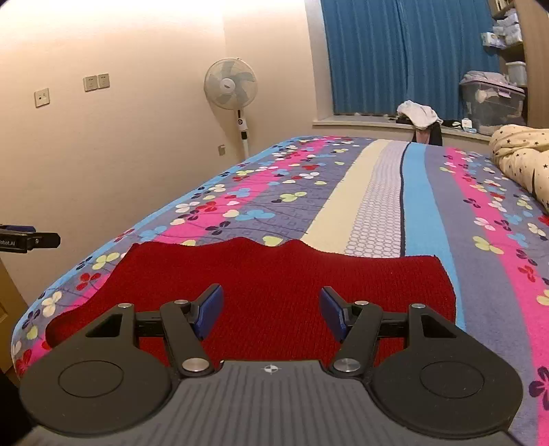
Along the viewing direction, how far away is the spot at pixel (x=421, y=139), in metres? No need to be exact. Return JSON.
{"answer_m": 1.60}
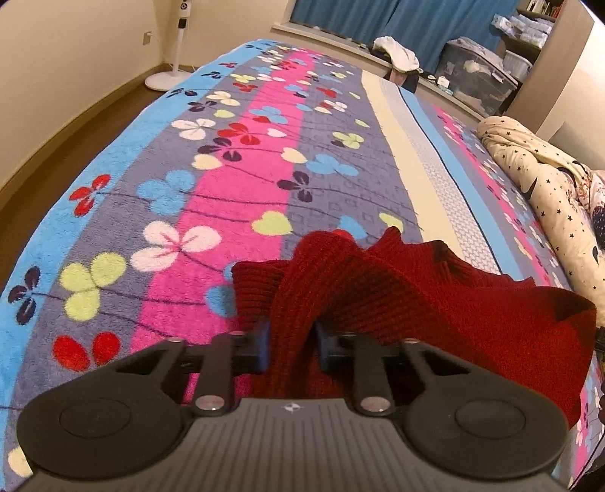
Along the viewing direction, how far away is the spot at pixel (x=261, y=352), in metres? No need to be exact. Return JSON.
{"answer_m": 0.10}
